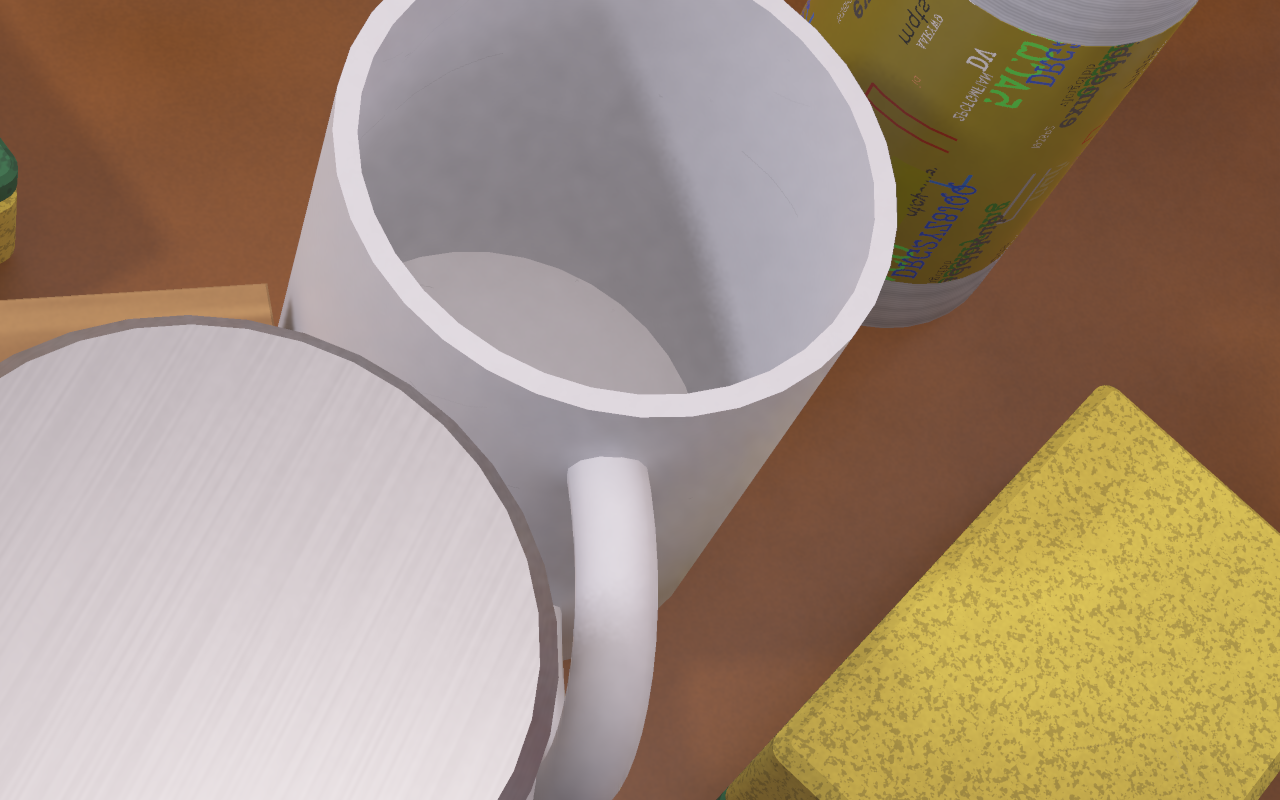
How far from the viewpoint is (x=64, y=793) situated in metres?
0.168

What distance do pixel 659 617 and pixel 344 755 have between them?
17.3 centimetres

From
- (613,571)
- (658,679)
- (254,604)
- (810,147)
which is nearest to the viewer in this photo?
(254,604)

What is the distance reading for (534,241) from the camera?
360 millimetres

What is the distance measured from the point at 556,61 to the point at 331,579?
0.151 metres

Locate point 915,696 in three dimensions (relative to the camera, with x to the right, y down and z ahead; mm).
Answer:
(38, 41, 314)

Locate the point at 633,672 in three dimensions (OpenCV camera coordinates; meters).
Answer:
(-0.001, 0.032, 0.266)

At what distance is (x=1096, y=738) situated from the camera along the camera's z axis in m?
0.319

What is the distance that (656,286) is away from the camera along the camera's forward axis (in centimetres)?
35.5

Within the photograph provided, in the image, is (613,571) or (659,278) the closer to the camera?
(613,571)

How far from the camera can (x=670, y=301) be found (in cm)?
35.5

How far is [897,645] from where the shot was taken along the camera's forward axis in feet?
1.041

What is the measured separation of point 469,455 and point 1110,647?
0.533 feet

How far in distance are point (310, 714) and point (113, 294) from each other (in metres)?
0.133

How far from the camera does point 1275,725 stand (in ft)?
1.073

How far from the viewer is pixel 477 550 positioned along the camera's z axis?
18.5cm

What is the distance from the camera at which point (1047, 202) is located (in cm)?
40.3

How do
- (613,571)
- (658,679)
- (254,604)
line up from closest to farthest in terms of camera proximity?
(254,604)
(613,571)
(658,679)

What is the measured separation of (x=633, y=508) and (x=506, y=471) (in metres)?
0.019

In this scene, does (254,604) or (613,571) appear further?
(613,571)

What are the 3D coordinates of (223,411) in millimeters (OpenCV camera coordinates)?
(-34, 1, 185)
